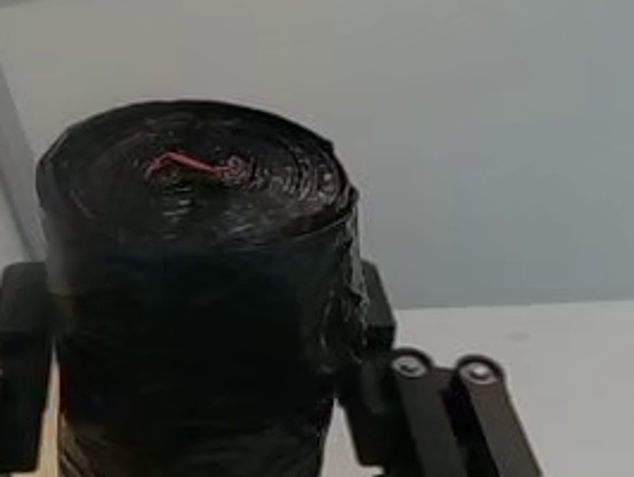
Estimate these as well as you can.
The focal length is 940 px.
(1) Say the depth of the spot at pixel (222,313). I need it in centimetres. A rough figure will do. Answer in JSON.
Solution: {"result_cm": 14}
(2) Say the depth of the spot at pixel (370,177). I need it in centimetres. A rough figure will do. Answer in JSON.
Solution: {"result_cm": 70}
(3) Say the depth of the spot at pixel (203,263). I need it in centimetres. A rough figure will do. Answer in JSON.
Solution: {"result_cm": 13}
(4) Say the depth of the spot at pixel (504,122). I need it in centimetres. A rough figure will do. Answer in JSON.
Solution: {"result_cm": 67}
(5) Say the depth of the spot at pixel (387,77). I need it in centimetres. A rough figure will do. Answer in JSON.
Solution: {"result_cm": 66}
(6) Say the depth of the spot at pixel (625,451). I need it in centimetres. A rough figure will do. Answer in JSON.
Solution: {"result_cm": 46}
